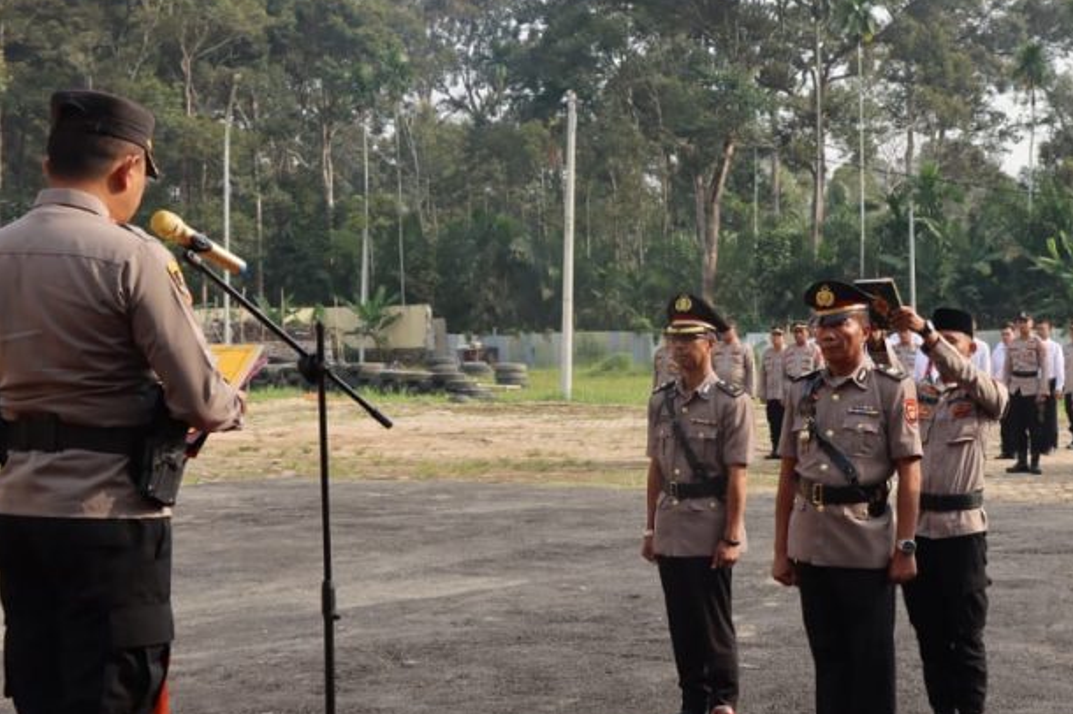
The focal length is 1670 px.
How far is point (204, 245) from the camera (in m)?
4.180
